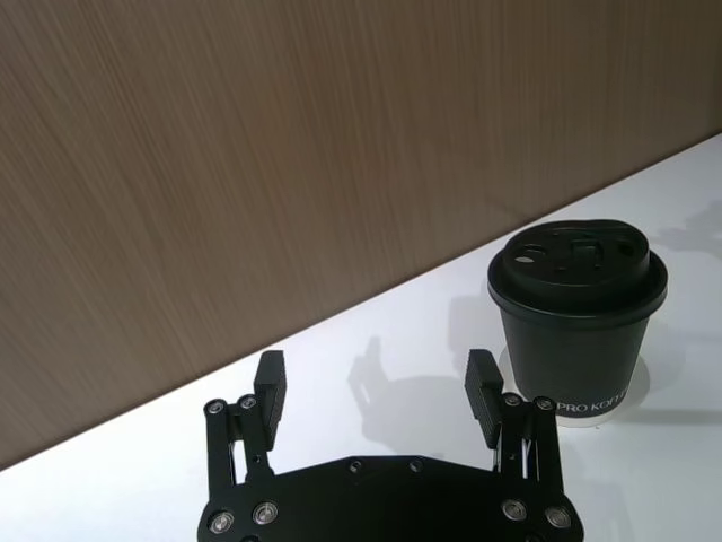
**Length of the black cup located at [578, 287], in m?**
0.110 metres

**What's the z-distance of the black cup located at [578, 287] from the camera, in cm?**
20.1 centimetres

